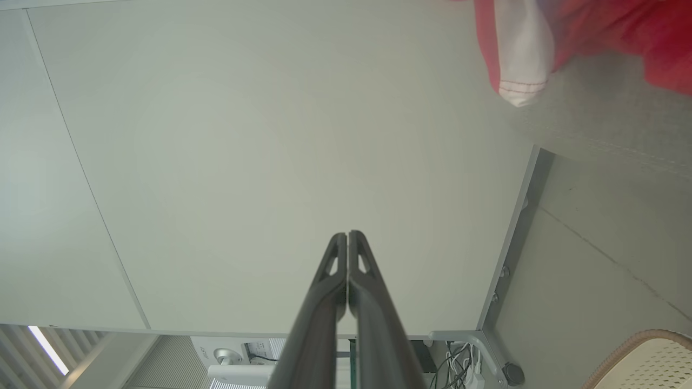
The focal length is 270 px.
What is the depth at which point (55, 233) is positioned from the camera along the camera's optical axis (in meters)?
0.769

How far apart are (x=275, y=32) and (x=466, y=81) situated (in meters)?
0.437

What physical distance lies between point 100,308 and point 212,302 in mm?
417

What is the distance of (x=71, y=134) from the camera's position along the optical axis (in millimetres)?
642

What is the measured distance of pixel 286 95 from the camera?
61.4 centimetres

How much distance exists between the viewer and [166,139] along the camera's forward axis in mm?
655

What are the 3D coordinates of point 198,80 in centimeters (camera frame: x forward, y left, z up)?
(60.0, 34.1, 31.3)

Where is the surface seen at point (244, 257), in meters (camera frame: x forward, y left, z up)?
(0.804, 0.311, -0.126)

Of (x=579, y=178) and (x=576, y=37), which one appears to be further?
(x=579, y=178)

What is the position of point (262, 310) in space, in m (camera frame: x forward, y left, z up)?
(0.895, 0.285, -0.320)

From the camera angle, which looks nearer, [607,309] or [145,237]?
[607,309]

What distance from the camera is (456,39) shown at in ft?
1.848

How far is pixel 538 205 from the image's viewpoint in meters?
0.742

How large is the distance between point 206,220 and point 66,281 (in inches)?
23.09

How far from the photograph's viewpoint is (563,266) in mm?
647

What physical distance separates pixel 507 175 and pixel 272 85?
0.630 metres

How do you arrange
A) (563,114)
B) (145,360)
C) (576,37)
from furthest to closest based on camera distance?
1. (145,360)
2. (563,114)
3. (576,37)

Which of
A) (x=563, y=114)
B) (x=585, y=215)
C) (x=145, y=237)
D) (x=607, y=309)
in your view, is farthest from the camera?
(x=145, y=237)

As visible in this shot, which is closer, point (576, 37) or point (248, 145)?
point (576, 37)

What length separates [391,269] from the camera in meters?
0.818

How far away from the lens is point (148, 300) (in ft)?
2.881

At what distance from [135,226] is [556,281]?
1.164 meters

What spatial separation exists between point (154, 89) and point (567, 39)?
763 mm
